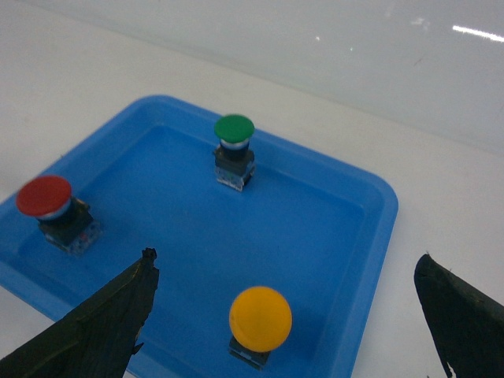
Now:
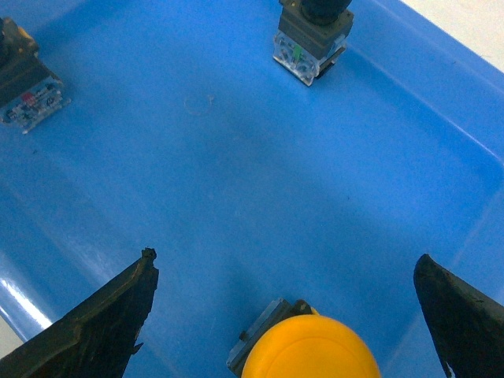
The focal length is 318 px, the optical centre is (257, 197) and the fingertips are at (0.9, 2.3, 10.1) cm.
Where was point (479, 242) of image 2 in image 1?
[359, 249]
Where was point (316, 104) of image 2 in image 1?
[248, 199]
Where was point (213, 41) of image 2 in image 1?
[181, 181]
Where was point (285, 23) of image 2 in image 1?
[218, 162]
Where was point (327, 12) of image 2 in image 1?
[238, 154]
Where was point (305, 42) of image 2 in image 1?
[231, 170]
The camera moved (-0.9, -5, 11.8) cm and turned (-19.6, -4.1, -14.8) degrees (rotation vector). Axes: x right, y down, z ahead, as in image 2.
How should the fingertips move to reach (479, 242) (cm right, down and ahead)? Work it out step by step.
Match in image 1: (359, 249)
Lens distortion: small
Corrected for the turn = (359, 249) rotated by (19.6, 4.1, 14.8) degrees = (380, 168)
Disparity in x = 380 - 479 = -99 px
Pixels from centre = 380 - 257 = 123 px
Depth = (focal length × move right - pixels from centre × move ahead) / disparity = (318 × (-0.9) - 123 × 11.8) / (-99) = (-286.2 - 1451.4) / (-99) = -1737.6 / (-99) = 17.6 cm
Right of the camera = (x - centre x) × depth / focal length = (479 - 257) × 17.6 / 318 = 12.3 cm
Down from the camera = (y - centre y) × depth / focal length = (242 - 197) × 17.6 / 318 = 2.5 cm
Offset = (right, down, depth) - fingertips = (12.3, 2.5, 17.6) - (0.9, 2.3, 10.1) = (11.4, 0.2, 7.5) cm
Would the fingertips close on that exact spot? no
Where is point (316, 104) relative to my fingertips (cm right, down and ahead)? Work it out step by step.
Match in image 1: (248, 199)
Lens distortion: small
Corrected for the turn = (248, 199) rotated by (19.6, 4.1, 14.8) degrees = (285, 88)
Disparity in x = 285 - 316 = -31 px
Pixels from centre = 285 - 257 = 28 px
Depth = (focal length × move right - pixels from centre × move ahead) / disparity = (318 × (-0.9) - 28 × 11.8) / (-31) = (-286.2 - 330.4) / (-31) = -616.6 / (-31) = 19.9 cm
Right of the camera = (x - centre x) × depth / focal length = (316 - 257) × 19.9 / 318 = 3.7 cm
Down from the camera = (y - centre y) × depth / focal length = (104 - 197) × 19.9 / 318 = -5.8 cm
Offset = (right, down, depth) - fingertips = (3.7, -5.8, 19.9) - (0.9, 2.3, 10.1) = (2.8, -8.1, 9.8) cm
Would the fingertips close on that exact spot? no
